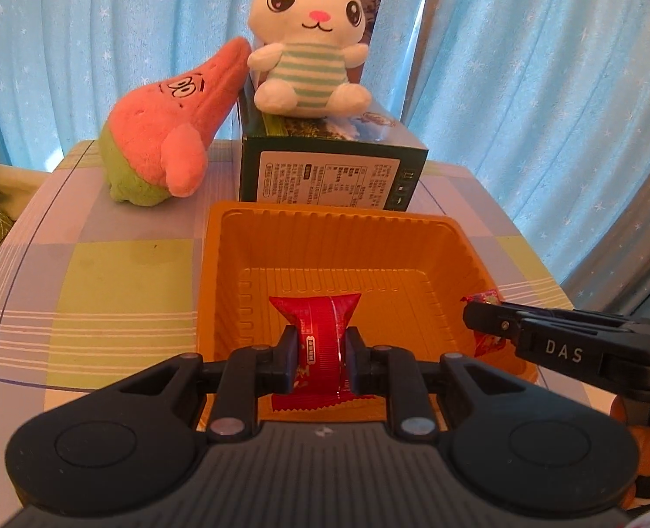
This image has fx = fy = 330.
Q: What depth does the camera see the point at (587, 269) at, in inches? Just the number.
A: 36.3
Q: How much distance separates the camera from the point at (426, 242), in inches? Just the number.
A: 13.9
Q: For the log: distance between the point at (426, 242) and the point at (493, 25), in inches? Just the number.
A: 20.2
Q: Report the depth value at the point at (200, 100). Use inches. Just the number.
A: 13.1
